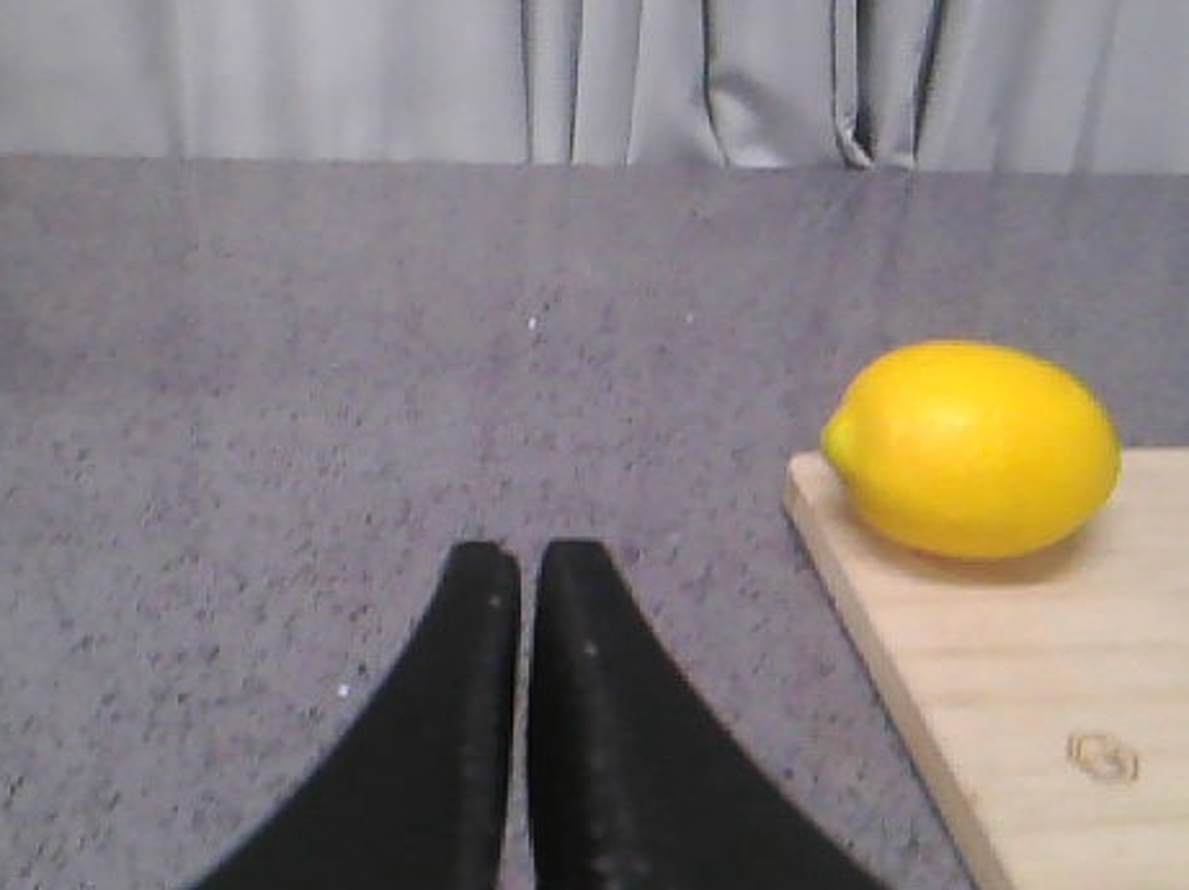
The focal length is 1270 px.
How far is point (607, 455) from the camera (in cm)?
46.9
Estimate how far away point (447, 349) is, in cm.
53.7
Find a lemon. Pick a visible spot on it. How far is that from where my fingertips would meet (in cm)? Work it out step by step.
Where the fingertips would meet: at (526, 632), depth ~ 11.6 cm
Lemon: at (968, 450), depth ~ 36.0 cm
Forward = object depth - fingertip depth = 36.0 - 11.6 = 24.4 cm
Right of the fingertips ~ 12.4 cm
Down from the fingertips ~ 1.7 cm
Distance = sqrt(forward**2 + right**2 + down**2) = sqrt(24.4**2 + 12.4**2 + 1.7**2) = 27.4 cm
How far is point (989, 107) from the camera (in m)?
0.766
